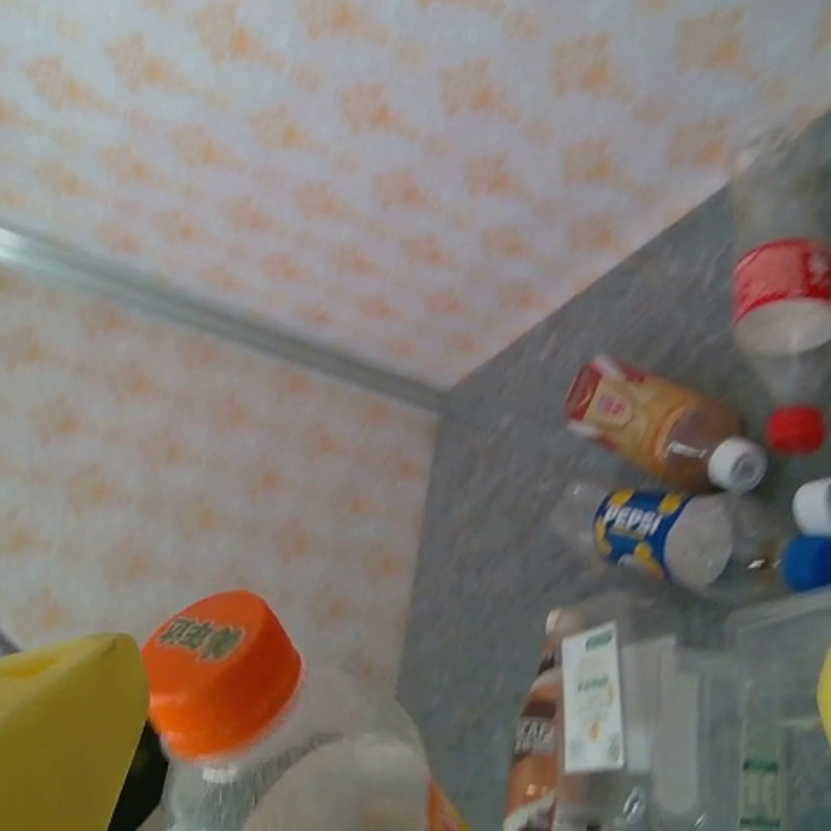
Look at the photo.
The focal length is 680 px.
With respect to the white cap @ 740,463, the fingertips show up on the left side of the frame.
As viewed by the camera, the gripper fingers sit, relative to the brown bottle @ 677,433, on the left.
